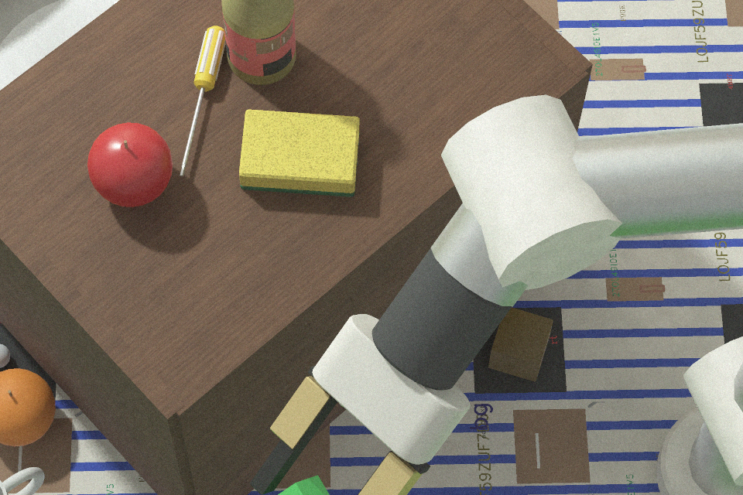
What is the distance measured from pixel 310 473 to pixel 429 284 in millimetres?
539

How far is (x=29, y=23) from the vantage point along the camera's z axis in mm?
2056

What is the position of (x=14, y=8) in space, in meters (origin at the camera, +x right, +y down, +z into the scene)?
(-0.354, -0.238, 2.081)

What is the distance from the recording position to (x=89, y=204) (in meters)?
1.668

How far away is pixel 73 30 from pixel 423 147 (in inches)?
20.33

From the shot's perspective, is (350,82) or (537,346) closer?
(350,82)

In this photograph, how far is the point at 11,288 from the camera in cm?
177.6

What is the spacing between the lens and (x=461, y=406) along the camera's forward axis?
1.442 m

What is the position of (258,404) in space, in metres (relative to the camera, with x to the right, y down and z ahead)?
(-0.093, 0.130, 1.726)

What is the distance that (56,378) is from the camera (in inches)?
75.62

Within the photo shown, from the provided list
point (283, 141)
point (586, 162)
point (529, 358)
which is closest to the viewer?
point (586, 162)

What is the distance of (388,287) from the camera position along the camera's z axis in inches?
68.98

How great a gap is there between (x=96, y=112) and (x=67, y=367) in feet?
0.822

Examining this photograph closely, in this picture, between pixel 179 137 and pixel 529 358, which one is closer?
pixel 179 137

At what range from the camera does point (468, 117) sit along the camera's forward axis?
1.703 metres

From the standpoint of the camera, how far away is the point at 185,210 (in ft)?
5.468

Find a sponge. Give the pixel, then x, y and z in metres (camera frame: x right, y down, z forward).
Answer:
(299, 153), at (-0.057, -0.074, 1.658)

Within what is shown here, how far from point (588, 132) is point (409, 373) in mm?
688
